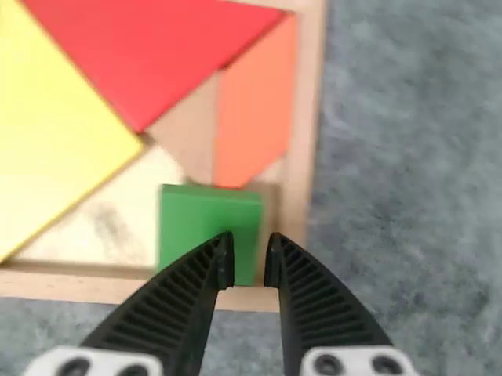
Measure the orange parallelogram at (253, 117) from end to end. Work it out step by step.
Real size ≈ 5.4 cm
Edge pixels: (249, 181), (260, 38)
Apparent size = √((260 − 249)² + (181 − 38)²) = 143 px
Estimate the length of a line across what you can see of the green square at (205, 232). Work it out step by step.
Real size ≈ 3.8 cm
Edge pixels: (158, 227), (259, 239)
Apparent size = √((259 − 158)² + (239 − 227)²) = 102 px
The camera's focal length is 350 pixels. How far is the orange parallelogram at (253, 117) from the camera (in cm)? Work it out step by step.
Depth = focal length × real size ÷ apparent size = 350 × 5.4 ÷ 143 = 13.2 cm
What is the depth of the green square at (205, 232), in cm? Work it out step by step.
Depth = focal length × real size ÷ apparent size = 350 × 3.8 ÷ 102 = 13.0 cm
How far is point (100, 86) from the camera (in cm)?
12.9
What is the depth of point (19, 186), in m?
0.13
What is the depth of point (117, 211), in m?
0.14
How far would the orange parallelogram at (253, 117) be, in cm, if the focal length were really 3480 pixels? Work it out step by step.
Depth = focal length × real size ÷ apparent size = 3480 × 5.4 ÷ 143 = 131.4 cm
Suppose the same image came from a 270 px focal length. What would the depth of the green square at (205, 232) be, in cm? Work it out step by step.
Depth = focal length × real size ÷ apparent size = 270 × 3.8 ÷ 102 = 10.1 cm
